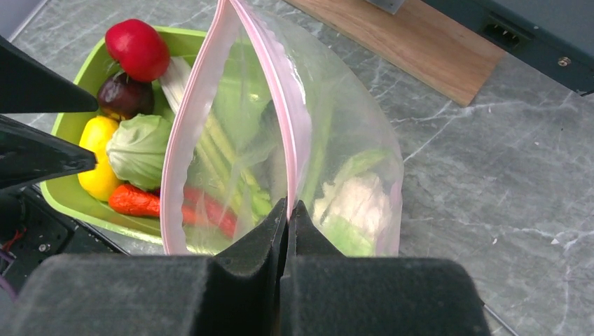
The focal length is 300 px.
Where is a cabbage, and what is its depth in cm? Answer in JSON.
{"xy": [136, 145], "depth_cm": 37.3}
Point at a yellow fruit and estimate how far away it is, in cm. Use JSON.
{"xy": [99, 182], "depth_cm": 41.3}
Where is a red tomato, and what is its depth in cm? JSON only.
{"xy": [136, 47], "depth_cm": 37.9}
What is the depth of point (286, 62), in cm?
12.9
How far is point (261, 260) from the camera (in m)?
0.073
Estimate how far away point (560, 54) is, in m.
0.186
